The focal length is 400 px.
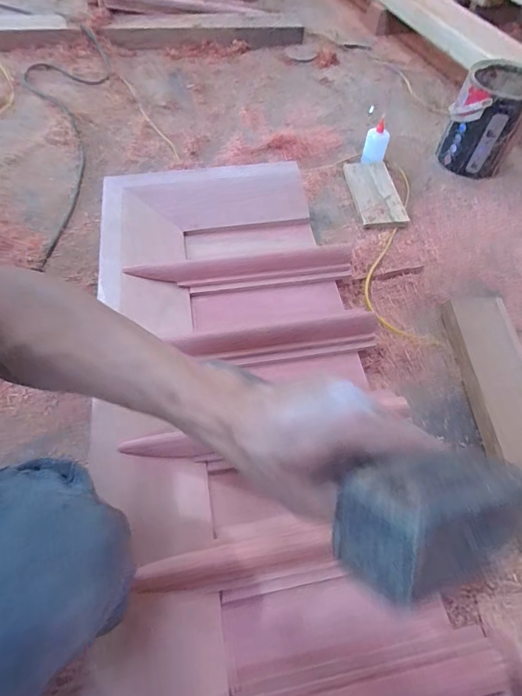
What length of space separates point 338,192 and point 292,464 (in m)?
0.858

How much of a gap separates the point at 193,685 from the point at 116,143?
42.45 inches

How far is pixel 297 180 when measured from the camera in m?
0.715

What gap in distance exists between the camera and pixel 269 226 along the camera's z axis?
74.2 centimetres

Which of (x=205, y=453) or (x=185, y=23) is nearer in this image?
(x=205, y=453)

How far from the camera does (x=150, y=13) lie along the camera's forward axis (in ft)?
4.240

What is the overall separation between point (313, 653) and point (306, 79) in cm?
142.9

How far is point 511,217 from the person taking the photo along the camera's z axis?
0.941m

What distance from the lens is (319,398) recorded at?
0.245 meters

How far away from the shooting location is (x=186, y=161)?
0.995 meters

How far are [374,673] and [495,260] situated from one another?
781mm

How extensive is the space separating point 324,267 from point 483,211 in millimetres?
540

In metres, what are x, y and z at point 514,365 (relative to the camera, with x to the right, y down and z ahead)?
(0.419, 0.027, 0.662)

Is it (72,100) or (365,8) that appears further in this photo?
(365,8)

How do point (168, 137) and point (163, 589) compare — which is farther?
point (168, 137)

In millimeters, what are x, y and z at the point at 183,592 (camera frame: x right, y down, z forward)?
(-83, 261, 448)

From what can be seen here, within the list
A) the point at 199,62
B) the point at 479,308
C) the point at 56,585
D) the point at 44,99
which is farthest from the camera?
the point at 199,62

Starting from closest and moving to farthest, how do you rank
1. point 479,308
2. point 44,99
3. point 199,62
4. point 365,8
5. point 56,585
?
point 56,585 < point 479,308 < point 44,99 < point 199,62 < point 365,8

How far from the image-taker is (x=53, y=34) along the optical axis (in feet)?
3.846

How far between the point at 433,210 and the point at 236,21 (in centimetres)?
101.4

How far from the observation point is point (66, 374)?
288mm

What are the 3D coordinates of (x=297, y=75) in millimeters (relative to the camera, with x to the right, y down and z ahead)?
(119, -879, 1254)

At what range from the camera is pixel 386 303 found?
2.555 ft
